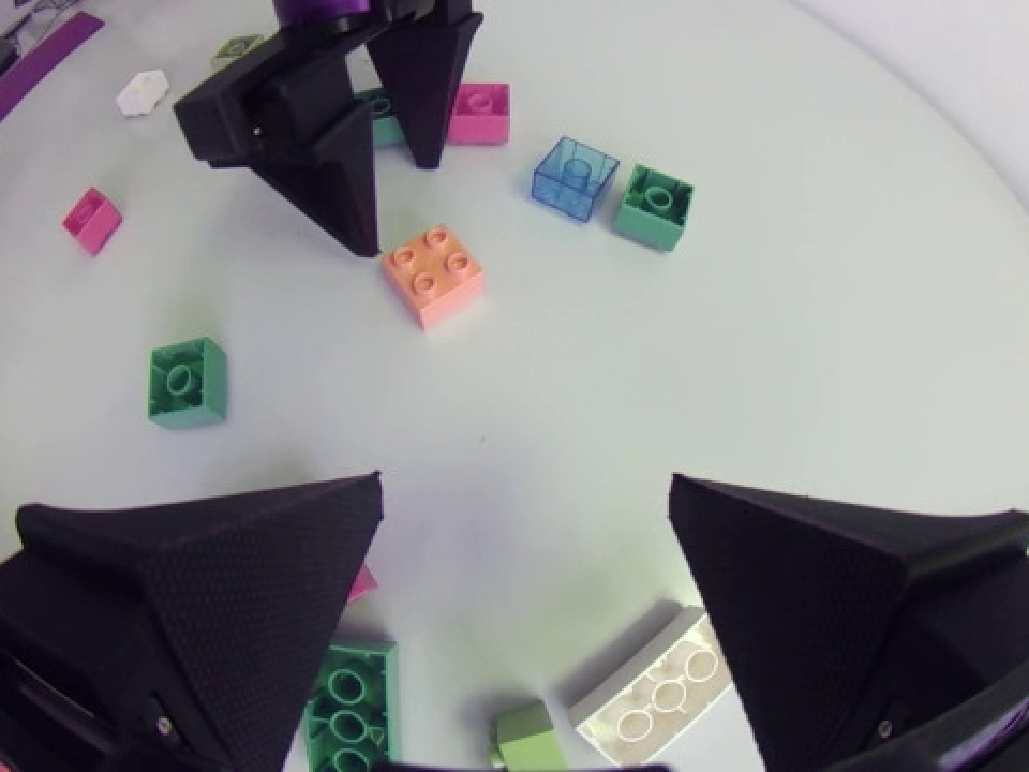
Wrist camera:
Input: Tell me the width of the orange brick at <434, 271> in the real world. Give it in centimetres.
Output: approximately 3.1 centimetres
